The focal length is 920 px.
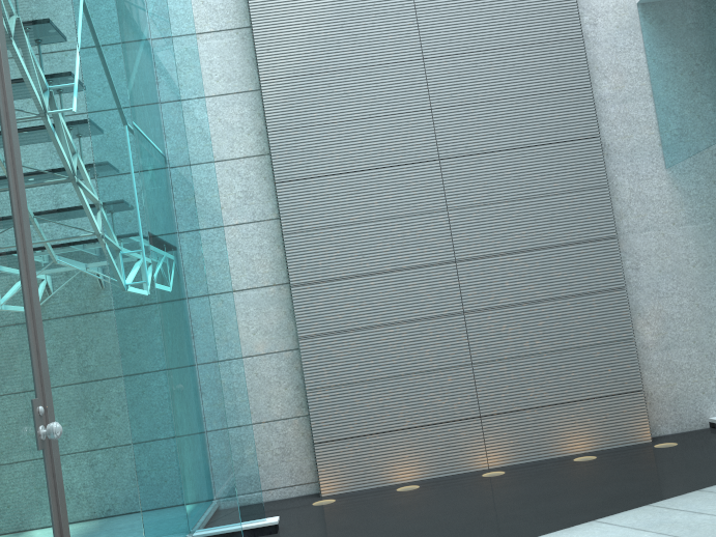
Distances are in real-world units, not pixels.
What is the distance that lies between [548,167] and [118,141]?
2.76 metres

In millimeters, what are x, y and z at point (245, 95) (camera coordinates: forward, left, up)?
(5692, 695, 1064)

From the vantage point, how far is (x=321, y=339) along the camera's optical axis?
5418 millimetres

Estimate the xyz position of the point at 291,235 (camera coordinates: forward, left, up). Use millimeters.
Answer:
(5448, 391, 193)

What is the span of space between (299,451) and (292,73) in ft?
7.46

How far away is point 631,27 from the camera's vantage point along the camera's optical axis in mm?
5791

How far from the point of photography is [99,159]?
3.74 metres

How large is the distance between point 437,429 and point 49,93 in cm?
308

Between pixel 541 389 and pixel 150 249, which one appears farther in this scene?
pixel 541 389

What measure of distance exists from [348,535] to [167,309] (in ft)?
4.53

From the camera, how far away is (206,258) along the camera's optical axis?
4.66m

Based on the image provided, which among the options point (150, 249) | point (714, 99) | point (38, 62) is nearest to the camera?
point (38, 62)

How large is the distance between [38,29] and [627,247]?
12.4 feet

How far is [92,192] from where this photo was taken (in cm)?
365

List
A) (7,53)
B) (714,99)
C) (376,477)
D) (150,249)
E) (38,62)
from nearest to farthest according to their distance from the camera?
(7,53) < (38,62) < (150,249) < (714,99) < (376,477)

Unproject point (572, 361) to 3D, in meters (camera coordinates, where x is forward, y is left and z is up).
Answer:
(5.43, -1.28, -0.55)

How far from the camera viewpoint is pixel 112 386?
11.5ft

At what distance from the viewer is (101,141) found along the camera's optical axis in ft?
12.3

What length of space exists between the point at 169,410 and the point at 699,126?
3.35m

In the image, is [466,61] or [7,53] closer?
[7,53]

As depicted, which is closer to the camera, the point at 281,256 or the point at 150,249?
the point at 150,249

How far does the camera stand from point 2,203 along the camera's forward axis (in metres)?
2.60

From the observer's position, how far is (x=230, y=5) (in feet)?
18.8
